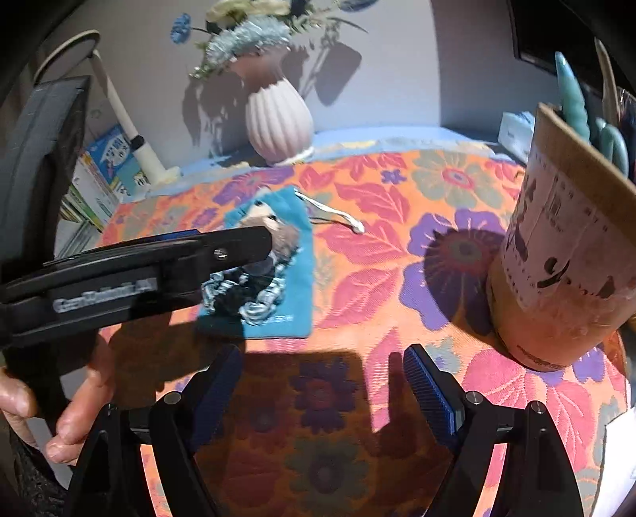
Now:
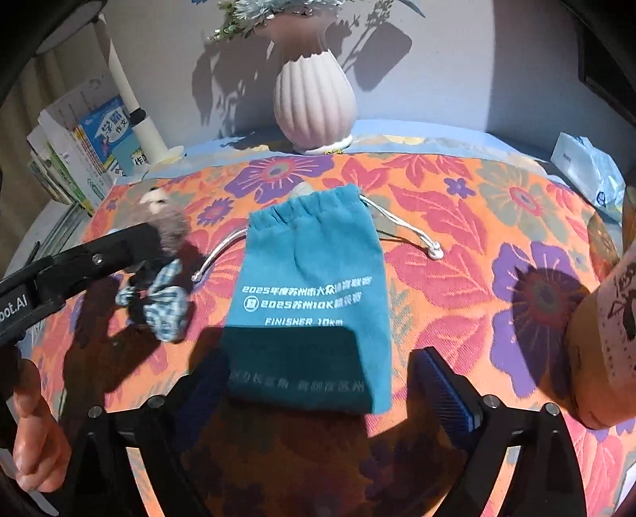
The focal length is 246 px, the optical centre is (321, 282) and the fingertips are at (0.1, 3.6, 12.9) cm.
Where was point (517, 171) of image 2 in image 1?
[455, 155]
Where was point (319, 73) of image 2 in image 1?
[277, 100]
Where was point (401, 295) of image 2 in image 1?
[329, 258]
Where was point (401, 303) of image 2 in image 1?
[328, 263]
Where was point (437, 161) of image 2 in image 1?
[378, 158]
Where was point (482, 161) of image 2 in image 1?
[420, 152]
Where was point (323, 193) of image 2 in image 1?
[272, 193]
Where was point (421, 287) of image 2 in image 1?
[345, 252]
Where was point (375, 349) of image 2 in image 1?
[302, 294]
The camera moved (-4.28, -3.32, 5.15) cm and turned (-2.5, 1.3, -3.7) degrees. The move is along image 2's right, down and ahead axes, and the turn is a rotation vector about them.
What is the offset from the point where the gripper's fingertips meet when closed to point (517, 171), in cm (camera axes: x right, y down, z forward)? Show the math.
In image 1: (455, 155)
Lens distortion: too large to triangulate
Estimated depth ≈ 17.5 cm
Right of the camera ≈ 20.6 cm
Down from the camera ≈ -11.6 cm
From the fingertips = (right, down, depth) - fingertips = (20.6, -11.6, 17.5) - (0.1, 3.6, 12.9) = (20.5, -15.2, 4.6) cm
Is that point where the fingertips would close? no
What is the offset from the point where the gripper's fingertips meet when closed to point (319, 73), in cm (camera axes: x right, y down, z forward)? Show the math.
In image 1: (277, 100)
Lens distortion: too large to triangulate
Estimated depth ≈ 17.4 cm
Right of the camera ≈ -0.1 cm
Down from the camera ≈ -20.2 cm
From the fingertips = (right, down, depth) - fingertips = (-0.1, -20.2, 17.4) - (0.1, 3.6, 12.9) = (-0.2, -23.8, 4.5) cm
Is that point where the fingertips would close? no
